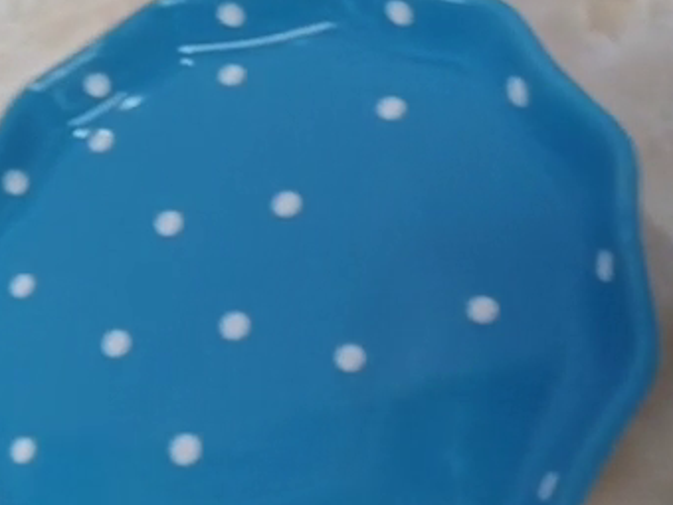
Find which of pixel 656,46 and pixel 505,282 lies farther from the camera. -> pixel 656,46
Determine whether pixel 509,389 is located at a distance greater than 0.3 m from the camera. True or false? -> False.
Pixel 240,210 is how far from the camera in m? Just the number. -> 0.263
Give me the depth of pixel 325,143. [m] Just the number. -> 0.264
